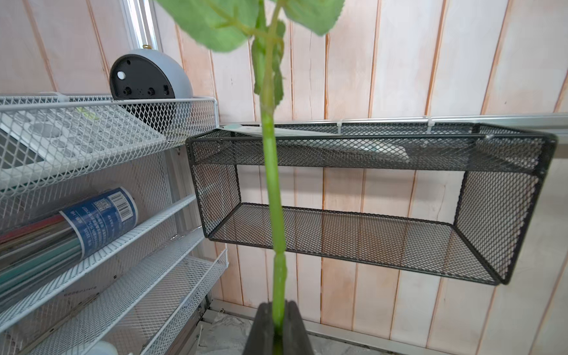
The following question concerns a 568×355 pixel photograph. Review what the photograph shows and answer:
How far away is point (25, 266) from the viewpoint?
0.176 metres

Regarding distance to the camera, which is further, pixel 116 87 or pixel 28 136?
pixel 116 87

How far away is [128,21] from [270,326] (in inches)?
18.13

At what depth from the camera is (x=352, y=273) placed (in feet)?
1.381

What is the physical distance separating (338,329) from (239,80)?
0.480m

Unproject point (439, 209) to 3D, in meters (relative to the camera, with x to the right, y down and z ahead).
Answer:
(0.242, 0.048, 0.348)

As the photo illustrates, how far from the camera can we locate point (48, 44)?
0.263m

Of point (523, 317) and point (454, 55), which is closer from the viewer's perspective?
point (454, 55)

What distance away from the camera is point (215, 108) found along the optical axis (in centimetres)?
32.9

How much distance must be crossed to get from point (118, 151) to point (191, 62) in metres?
0.242

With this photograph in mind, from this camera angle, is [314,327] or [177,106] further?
[314,327]

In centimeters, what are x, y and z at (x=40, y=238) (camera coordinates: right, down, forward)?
(-22.2, 5.2, 19.0)

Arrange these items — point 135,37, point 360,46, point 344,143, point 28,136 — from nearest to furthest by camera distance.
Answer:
point 28,136
point 344,143
point 360,46
point 135,37

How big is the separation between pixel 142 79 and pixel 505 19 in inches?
16.86

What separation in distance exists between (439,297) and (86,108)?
56.3 cm

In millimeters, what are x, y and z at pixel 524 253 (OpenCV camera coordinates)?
(359, 106, 333)

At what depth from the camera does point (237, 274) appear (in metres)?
0.502

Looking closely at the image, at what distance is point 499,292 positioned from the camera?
35.7 cm

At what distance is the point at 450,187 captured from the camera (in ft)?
1.101

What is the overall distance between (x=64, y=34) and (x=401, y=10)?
0.432 m

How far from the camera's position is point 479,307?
373mm

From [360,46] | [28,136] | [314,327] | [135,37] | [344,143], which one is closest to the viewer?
[28,136]

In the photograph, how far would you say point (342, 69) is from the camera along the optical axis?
1.073 ft
